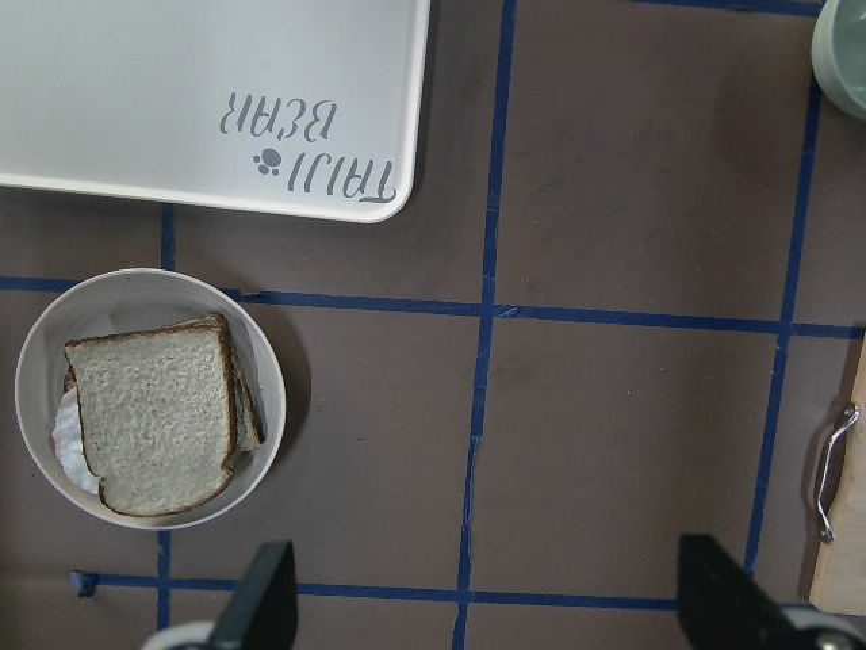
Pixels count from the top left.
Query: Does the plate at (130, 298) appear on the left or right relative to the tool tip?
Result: left
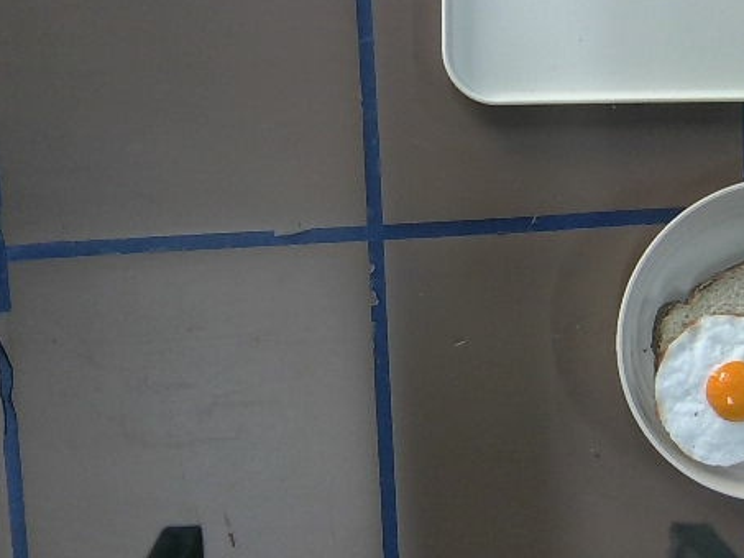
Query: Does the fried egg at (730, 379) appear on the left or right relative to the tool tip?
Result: right
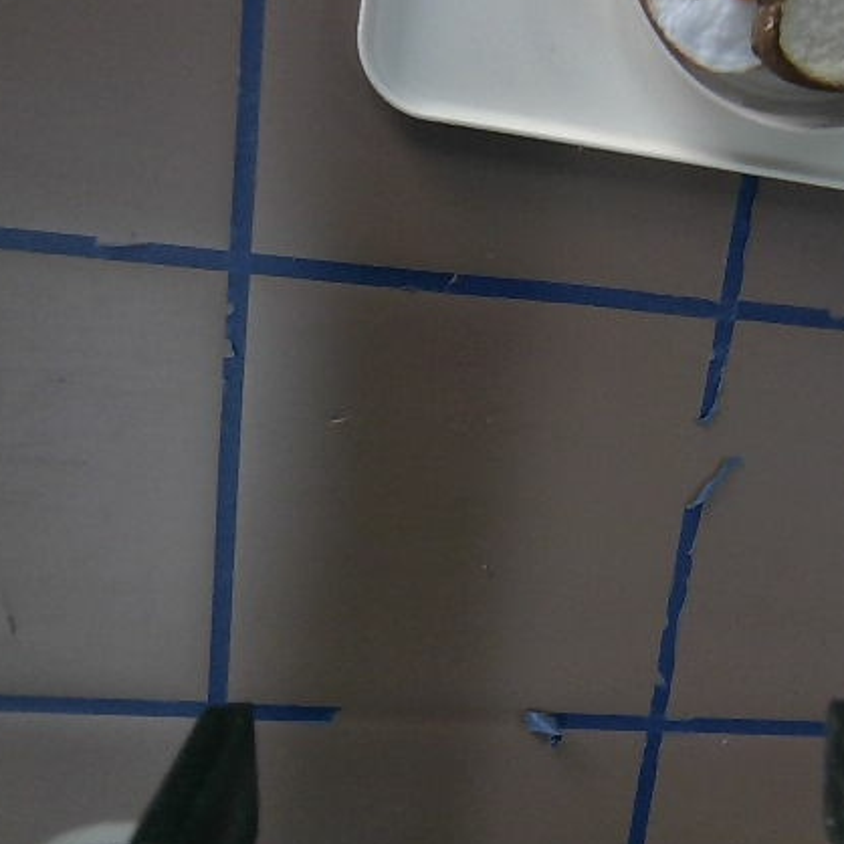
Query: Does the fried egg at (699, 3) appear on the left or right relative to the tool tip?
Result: right
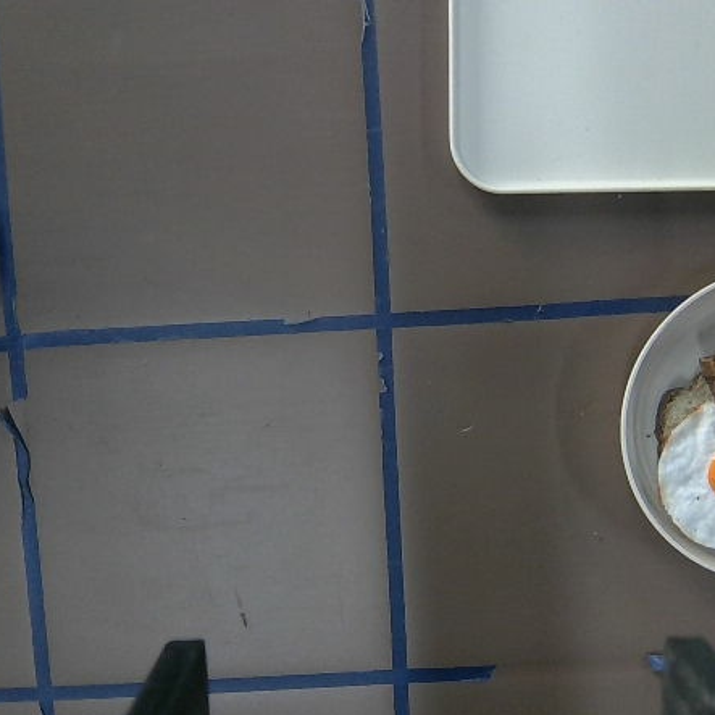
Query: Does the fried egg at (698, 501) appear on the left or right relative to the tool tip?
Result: right
